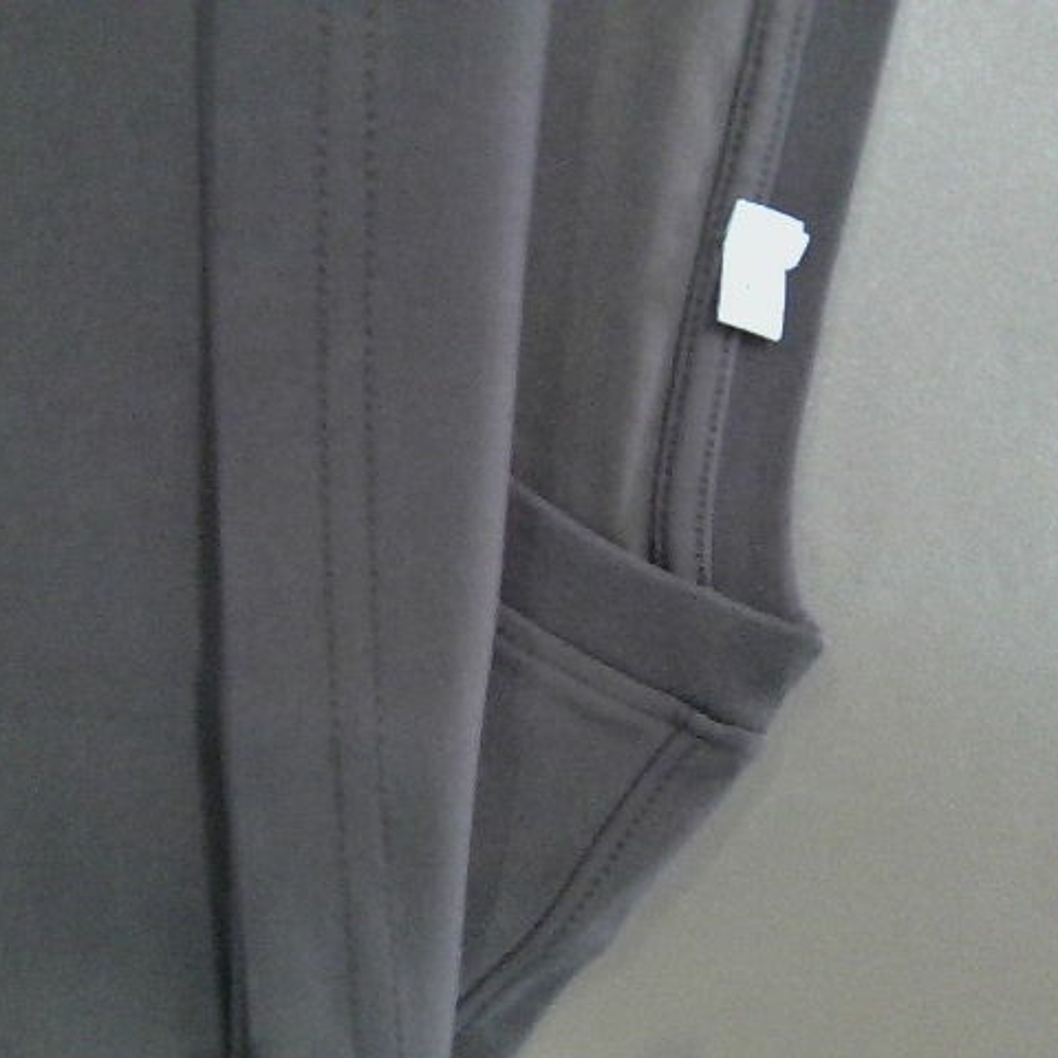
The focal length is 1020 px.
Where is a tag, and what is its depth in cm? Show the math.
Location: (765, 241)
Opposite edges: (740, 328), (774, 209)
Size in the image = √((774 − 740)² + (328 − 209)²) = 124 px
Physical size ≈ 1.9 cm
Distance = focal length × physical size ÷ size in the image = 1020 × 1.9 ÷ 124 = 15.6 cm
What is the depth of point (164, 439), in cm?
14.0
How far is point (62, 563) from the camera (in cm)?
13.8
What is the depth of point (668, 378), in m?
0.157
